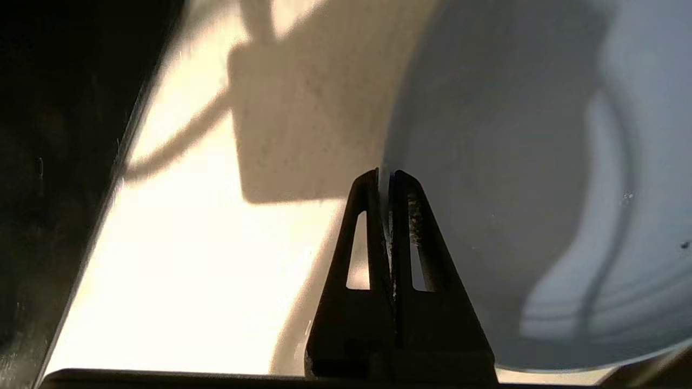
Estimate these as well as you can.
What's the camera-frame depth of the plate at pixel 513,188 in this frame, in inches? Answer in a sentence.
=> The camera sees the plate at pixel 513,188 at a depth of 5.7 inches.
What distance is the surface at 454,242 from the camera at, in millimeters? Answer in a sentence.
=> From the viewpoint of this photo, the surface at 454,242 is 150 millimeters away.
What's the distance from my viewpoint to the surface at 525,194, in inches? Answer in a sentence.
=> From the viewpoint of this photo, the surface at 525,194 is 5.8 inches away.
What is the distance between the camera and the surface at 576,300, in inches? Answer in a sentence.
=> Looking through the camera, the surface at 576,300 is about 6.7 inches away.
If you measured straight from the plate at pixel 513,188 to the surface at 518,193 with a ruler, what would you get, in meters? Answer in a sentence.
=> Going straight from the plate at pixel 513,188 to the surface at 518,193 covers 0.003 meters.
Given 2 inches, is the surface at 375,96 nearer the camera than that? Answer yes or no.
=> No.
